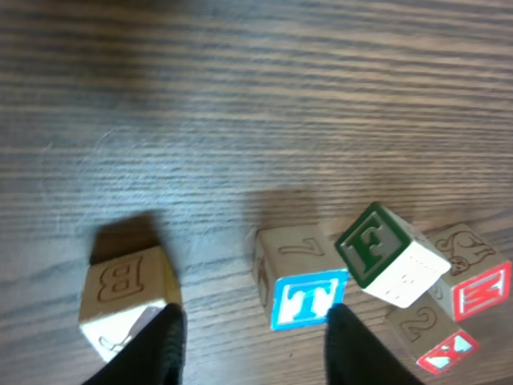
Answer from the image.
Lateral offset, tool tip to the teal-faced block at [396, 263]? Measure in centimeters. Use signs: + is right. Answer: 6
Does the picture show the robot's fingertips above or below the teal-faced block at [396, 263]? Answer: below
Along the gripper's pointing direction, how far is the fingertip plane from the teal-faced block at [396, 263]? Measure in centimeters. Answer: 4
